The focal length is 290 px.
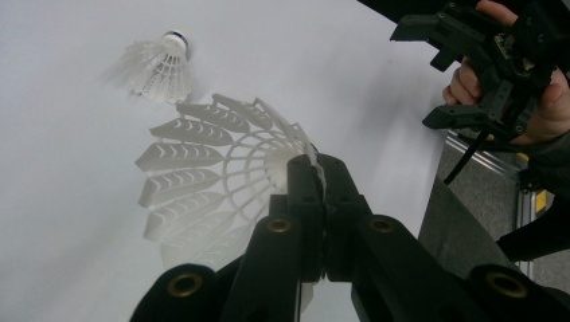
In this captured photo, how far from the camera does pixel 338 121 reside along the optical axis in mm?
336

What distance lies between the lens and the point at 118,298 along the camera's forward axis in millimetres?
215

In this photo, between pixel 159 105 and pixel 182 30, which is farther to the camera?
pixel 182 30

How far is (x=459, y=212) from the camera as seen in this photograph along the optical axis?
445mm

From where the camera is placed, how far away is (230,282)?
64mm

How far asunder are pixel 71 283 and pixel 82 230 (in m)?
0.039

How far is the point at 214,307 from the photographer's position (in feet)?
0.182

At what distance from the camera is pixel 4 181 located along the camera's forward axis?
0.228 meters

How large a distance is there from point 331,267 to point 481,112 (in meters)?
0.216

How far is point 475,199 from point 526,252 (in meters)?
0.765

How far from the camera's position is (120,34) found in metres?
0.310

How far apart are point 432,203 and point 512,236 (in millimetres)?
240

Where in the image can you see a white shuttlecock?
[214, 167]

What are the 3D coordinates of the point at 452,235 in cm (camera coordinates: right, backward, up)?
(24.6, -42.8, -11.0)

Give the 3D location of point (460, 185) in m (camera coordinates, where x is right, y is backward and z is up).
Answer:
(0.735, -1.220, -0.105)

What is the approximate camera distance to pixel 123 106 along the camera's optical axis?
0.912ft

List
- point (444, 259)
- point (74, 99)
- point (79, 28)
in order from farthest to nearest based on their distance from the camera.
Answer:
point (444, 259) → point (79, 28) → point (74, 99)

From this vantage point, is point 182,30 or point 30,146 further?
point 182,30
